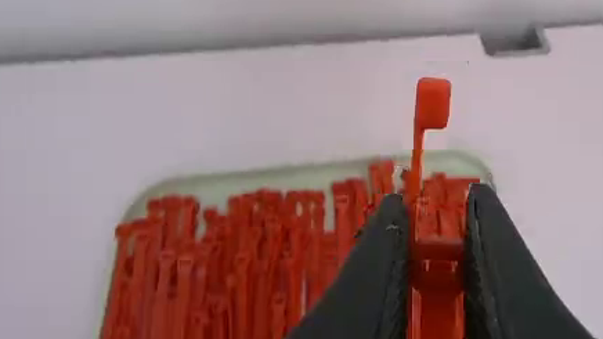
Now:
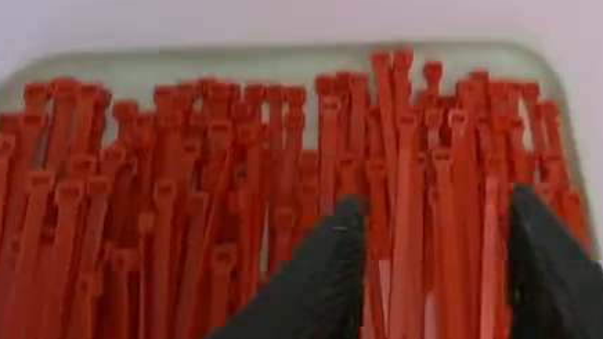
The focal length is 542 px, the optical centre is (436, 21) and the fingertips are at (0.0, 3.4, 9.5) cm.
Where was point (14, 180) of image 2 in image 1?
[148, 259]
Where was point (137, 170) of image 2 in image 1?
[222, 250]
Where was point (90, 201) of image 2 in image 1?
[196, 268]
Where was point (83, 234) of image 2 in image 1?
[193, 288]
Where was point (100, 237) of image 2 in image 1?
[203, 290]
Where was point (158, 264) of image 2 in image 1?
[239, 305]
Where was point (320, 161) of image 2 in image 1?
[337, 238]
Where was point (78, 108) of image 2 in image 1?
[181, 213]
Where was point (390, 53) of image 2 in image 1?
[380, 164]
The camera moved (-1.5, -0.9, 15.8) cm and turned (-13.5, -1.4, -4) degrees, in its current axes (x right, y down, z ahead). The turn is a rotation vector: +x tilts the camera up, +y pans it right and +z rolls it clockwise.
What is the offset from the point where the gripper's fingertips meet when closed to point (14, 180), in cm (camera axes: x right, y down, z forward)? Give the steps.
Match in image 1: (148, 259)
Lens distortion: small
Corrected for the turn = (148, 259) rotated by (13.5, 1.4, 4) degrees = (173, 99)
Disparity in x = 173 - 14 = 159 px
Pixels from centre = 173 - 436 = -263 px
Depth = (focal length * move right - pixels from centre * move ahead) / disparity = (542 * (-1.5) - (-263) * 15.8) / 159 = (-813 - (-4155.4)) / 159 = 3342.4 / 159 = 21.0 cm
Right of the camera ≈ -16.6 cm
Down from the camera ≈ 6.3 cm
From the fingertips = (right, down, depth) - fingertips = (-16.6, 6.3, 21.0) - (0.0, 3.4, 9.5) = (-16.6, 2.9, 11.5) cm
Is that point where the fingertips would close? no
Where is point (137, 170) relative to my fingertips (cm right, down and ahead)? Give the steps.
Match in image 1: (222, 250)
Lens distortion: small
Corrected for the turn = (222, 250) rotated by (13.5, 1.4, 4) degrees = (240, 96)
Disparity in x = 240 - 137 = 103 px
Pixels from centre = 240 - 436 = -196 px
Depth = (focal length * move right - pixels from centre * move ahead) / disparity = (542 * (-1.5) - (-196) * 15.8) / 103 = (-813 - (-3096.8)) / 103 = 2283.8 / 103 = 22.2 cm
Right of the camera ≈ -12.4 cm
Down from the camera ≈ 6.2 cm
From the fingertips = (right, down, depth) - fingertips = (-12.4, 6.2, 22.2) - (0.0, 3.4, 9.5) = (-12.4, 2.8, 12.7) cm
Is that point where the fingertips would close? no
